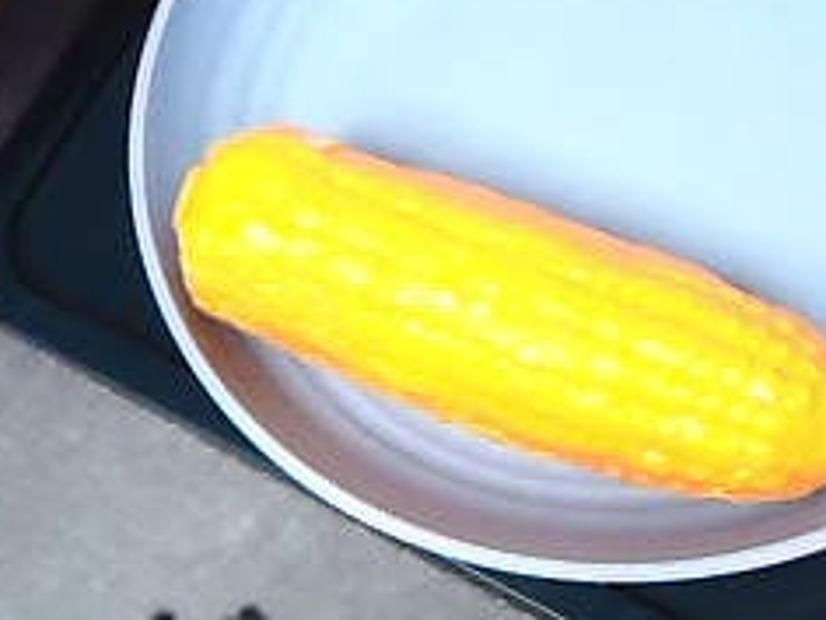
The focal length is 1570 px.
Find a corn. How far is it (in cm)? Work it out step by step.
Position in the image: (565, 338)
Edges: (492, 437), (568, 223)
Span in the image = √((568 - 492)² + (437 - 223)²) = 227 px
Actual span ≈ 4.2 cm
Depth = focal length × actual span / span in the image = 1570 × 4.2 / 227 = 29.0 cm
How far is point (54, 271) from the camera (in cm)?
36.0
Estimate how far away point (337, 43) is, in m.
0.358
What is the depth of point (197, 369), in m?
0.312
